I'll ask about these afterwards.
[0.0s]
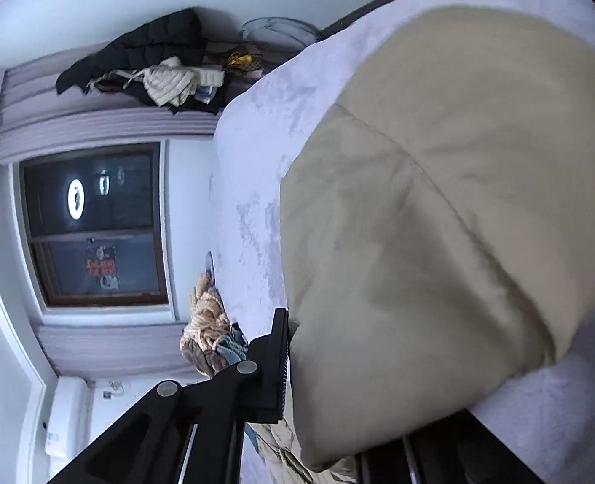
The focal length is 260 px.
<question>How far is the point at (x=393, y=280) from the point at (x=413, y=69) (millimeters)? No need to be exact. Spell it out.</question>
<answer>Ninety-nine millimetres.</answer>
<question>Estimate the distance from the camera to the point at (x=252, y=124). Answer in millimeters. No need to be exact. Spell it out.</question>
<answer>Four hundred sixteen millimetres.</answer>
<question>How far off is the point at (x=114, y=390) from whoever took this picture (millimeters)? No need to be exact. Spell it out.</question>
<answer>One thousand seven hundred one millimetres.</answer>
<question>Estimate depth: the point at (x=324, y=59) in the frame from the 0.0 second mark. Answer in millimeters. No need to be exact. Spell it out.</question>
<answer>One hundred seventy-nine millimetres.</answer>
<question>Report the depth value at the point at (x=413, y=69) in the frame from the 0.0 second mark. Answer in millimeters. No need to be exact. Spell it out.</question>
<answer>Ninety-five millimetres.</answer>
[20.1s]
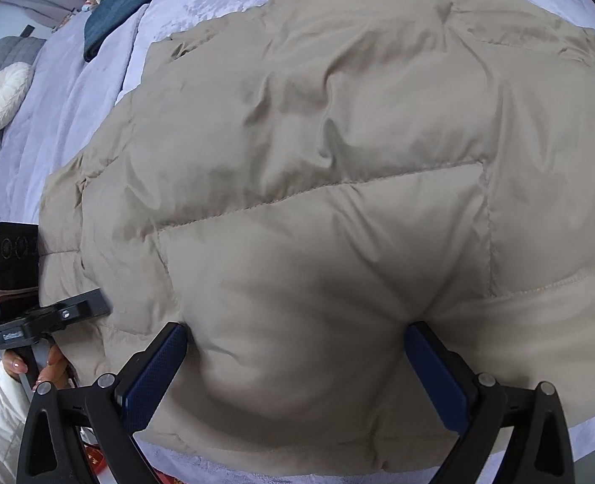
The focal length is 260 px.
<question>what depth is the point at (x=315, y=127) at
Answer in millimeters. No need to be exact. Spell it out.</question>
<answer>Eighty-eight millimetres.</answer>
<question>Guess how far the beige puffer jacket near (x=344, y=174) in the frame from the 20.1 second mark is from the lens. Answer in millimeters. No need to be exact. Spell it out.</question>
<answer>Eighty-nine millimetres.</answer>
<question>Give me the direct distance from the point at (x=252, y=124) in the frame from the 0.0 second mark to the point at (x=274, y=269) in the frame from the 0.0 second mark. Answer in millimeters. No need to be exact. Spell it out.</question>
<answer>Two hundred fifty-two millimetres.</answer>
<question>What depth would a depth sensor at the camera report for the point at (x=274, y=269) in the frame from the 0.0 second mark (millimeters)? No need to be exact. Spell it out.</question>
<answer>Three hundred ninety-six millimetres.</answer>
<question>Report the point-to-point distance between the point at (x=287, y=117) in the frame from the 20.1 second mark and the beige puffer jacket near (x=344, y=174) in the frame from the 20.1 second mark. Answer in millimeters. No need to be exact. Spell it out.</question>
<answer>Thirty-one millimetres.</answer>
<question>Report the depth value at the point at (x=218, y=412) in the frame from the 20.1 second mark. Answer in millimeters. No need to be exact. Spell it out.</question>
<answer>One hundred five millimetres.</answer>
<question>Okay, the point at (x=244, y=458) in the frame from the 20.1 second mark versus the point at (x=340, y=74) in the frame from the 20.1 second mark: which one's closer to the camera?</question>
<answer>The point at (x=340, y=74) in the frame from the 20.1 second mark.</answer>
